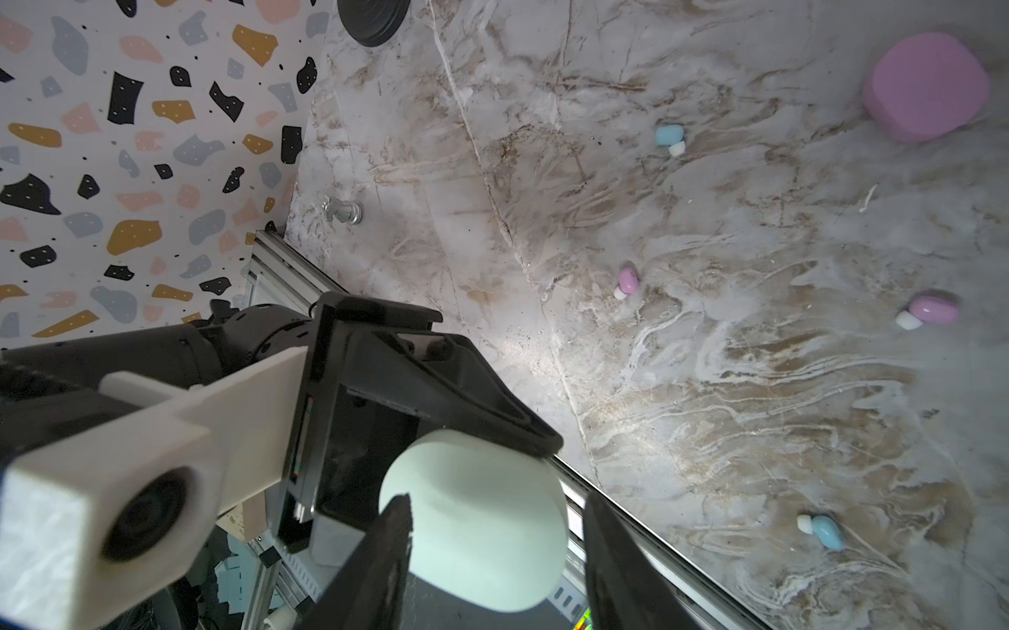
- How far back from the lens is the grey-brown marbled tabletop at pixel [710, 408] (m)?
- approximately 0.306 m
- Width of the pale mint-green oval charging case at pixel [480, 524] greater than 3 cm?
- yes
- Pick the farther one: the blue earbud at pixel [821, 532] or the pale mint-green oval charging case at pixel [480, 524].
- the blue earbud
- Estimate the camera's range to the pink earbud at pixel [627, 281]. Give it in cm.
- approximately 31.6 cm
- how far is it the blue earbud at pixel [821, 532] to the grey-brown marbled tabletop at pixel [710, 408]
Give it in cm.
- approximately 10.7 cm
